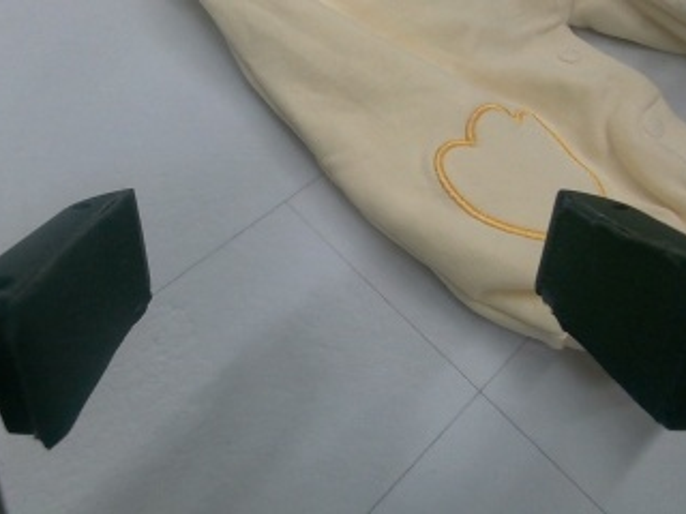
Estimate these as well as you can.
Operator: Could you estimate how much farther the point at (305, 337) is from the camera than the point at (669, 273)?
Robot: 81mm
Operator: Estimate how far from the lens the point at (594, 67) is.
Robot: 188mm
Operator: I'm trying to figure out if the point at (35, 33) or the point at (406, 232) is closer to the camera. Which?
Robot: the point at (406, 232)
Operator: Where along the depth axis is the point at (183, 356), counting from the camera?
Robot: 143mm
Operator: How far apart are the point at (594, 67) and the point at (183, 356) in real space, point to point?
Robot: 188mm
Operator: Tell me the distance from the viewpoint to the point at (138, 392).
Robot: 136mm
